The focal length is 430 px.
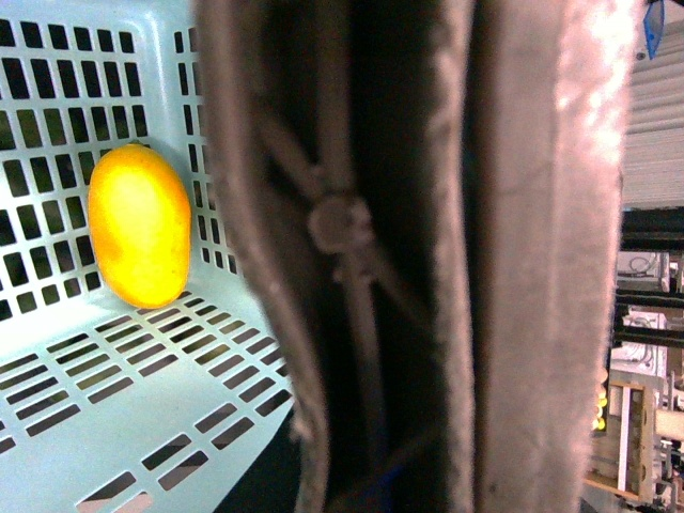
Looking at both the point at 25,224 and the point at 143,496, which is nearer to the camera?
the point at 143,496

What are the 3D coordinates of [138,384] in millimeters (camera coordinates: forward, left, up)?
(245, 118, -70)

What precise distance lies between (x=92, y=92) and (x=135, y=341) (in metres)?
0.16

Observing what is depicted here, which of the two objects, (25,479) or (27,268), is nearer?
(25,479)

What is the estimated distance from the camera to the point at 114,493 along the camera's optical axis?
18.6cm

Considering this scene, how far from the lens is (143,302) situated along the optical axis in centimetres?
29.5

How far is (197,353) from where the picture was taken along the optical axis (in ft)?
0.89

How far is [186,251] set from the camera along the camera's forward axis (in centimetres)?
30.0

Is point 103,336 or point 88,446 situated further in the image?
point 103,336

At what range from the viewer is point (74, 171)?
269 millimetres

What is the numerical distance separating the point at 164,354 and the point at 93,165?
0.13 metres

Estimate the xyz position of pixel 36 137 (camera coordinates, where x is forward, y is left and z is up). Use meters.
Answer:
(0.247, 0.179, 0.073)

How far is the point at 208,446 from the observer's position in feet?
0.68

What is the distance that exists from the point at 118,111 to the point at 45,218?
8.2 cm

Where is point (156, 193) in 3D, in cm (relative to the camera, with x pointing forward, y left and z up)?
(26.6, 11.6, 4.3)

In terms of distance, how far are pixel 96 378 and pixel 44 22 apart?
20.3 cm

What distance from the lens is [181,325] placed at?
11.59 inches

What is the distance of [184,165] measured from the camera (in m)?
0.30

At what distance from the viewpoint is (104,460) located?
20.1cm

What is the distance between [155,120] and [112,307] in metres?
0.14

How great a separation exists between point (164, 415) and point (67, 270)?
0.437ft
